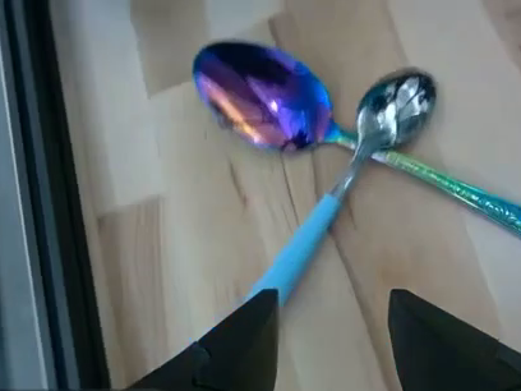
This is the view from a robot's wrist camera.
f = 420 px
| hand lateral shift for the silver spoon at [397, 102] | right 3.3 cm |
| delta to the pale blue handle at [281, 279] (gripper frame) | left 1.7 cm; down 2.5 cm; forward 6.6 cm |
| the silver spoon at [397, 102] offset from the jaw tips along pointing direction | 9.1 cm |
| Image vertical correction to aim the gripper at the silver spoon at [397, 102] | up |
